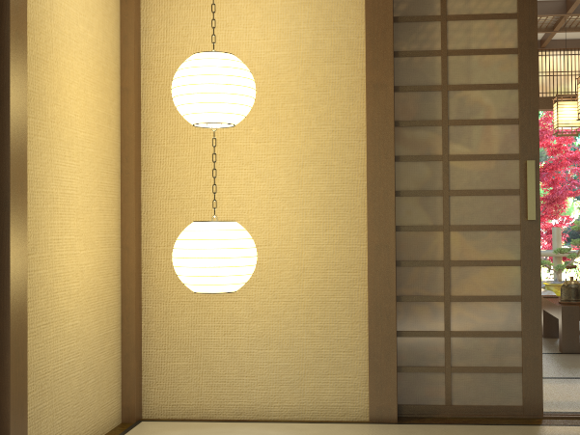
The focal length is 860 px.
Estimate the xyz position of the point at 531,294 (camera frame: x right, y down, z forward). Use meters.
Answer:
(1.22, 0.39, 4.28)

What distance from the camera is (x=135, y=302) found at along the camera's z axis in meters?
4.33

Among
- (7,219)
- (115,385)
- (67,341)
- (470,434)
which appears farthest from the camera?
(115,385)

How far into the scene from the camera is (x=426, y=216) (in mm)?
4366

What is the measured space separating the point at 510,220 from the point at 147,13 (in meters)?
2.14

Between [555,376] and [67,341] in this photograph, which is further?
[555,376]

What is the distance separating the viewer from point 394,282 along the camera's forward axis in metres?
4.21

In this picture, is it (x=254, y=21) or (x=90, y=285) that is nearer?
(x=90, y=285)

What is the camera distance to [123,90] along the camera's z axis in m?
4.35

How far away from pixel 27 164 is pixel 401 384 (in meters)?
2.18

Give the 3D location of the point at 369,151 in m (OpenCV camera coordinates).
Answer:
(0.39, -0.33, 4.23)

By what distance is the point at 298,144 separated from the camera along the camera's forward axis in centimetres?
433

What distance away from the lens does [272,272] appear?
4338 millimetres

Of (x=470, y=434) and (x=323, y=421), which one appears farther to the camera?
(x=323, y=421)

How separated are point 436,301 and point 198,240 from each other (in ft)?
4.68

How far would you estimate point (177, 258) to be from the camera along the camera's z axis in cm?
359

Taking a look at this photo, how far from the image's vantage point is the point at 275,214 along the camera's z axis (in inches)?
171

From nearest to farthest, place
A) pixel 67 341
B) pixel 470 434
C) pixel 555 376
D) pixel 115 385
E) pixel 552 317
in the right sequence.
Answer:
pixel 67 341 < pixel 470 434 < pixel 115 385 < pixel 555 376 < pixel 552 317

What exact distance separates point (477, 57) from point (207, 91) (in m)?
1.56

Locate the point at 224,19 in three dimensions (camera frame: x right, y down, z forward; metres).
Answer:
(-0.33, -1.01, 4.38)

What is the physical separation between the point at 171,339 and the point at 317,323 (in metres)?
0.76

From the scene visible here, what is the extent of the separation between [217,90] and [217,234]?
0.59 m

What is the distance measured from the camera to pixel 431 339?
14.3 feet
